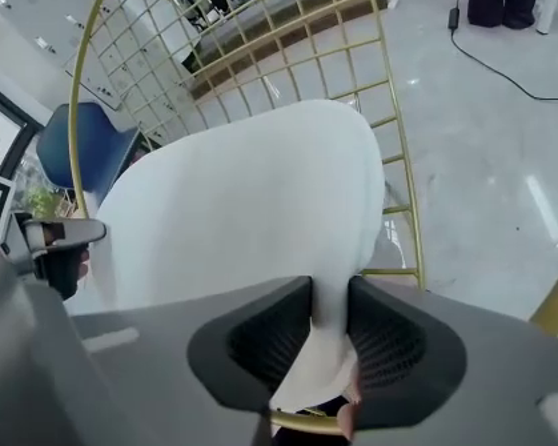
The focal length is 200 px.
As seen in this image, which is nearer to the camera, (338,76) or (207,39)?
(338,76)

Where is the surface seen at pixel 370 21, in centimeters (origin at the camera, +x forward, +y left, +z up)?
(79.5, -51.4, 127.2)

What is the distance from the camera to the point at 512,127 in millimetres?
327

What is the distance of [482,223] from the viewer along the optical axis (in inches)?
14.81

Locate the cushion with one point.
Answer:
[224, 205]

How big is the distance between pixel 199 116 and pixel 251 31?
0.851 meters

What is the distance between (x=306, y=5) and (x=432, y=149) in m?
1.583

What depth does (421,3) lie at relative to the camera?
1.993 feet

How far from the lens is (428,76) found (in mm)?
535

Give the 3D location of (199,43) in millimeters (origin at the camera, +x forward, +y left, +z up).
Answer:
(1655, 987, 1824)

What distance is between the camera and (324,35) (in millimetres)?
976

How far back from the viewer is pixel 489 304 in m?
0.334

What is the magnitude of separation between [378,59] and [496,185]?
81.0 centimetres

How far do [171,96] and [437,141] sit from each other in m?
1.862

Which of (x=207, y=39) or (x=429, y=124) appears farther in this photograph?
(x=207, y=39)

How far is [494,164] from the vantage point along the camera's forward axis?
1.199 ft

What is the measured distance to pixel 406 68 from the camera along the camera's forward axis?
0.599 metres

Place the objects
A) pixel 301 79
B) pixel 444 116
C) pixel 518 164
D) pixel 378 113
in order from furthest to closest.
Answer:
pixel 301 79, pixel 378 113, pixel 444 116, pixel 518 164
